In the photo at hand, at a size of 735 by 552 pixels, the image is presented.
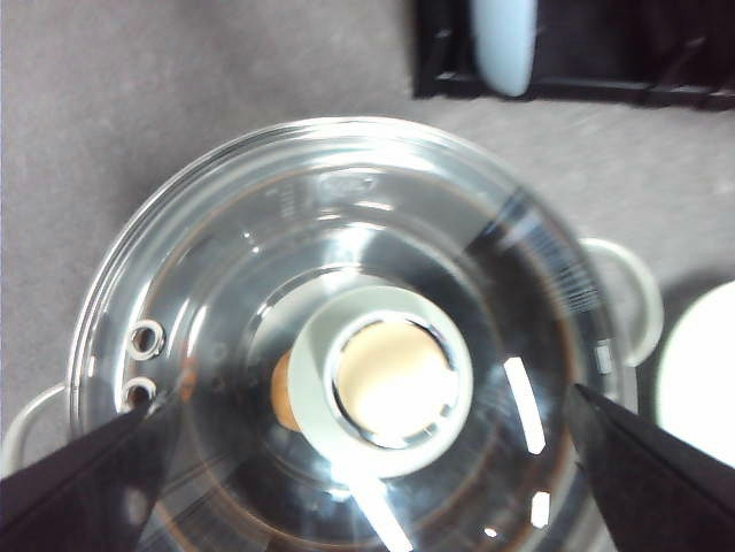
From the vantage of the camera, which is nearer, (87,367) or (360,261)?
(87,367)

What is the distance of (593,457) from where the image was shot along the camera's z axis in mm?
96

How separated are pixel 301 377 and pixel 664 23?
39.1 cm

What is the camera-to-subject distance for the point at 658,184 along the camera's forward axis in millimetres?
425

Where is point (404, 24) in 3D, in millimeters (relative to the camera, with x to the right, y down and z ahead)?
(18, -202, 424)

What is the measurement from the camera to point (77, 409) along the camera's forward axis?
21.2 cm

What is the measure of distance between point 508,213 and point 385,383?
125 millimetres

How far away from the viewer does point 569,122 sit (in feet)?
1.40

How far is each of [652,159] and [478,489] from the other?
0.30 metres

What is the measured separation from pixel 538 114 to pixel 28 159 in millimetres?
381

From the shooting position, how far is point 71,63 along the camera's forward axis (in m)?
0.38

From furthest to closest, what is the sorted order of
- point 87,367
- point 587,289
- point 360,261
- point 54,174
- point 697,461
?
point 54,174
point 360,261
point 587,289
point 87,367
point 697,461

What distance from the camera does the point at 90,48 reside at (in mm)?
386

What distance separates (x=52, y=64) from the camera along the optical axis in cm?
38.1

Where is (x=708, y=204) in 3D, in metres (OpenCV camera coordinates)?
(0.266, -0.058, 0.428)

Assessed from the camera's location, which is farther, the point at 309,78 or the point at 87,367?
the point at 309,78

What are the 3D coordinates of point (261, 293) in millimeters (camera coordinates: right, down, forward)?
(-73, 11, 314)

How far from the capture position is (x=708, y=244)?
0.42 m

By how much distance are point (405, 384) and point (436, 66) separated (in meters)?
0.27

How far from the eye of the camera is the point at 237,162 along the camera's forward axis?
0.23 m

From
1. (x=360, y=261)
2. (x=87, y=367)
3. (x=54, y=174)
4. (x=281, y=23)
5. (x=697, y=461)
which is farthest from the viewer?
(x=281, y=23)

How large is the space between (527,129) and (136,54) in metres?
0.30

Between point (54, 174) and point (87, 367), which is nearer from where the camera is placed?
point (87, 367)
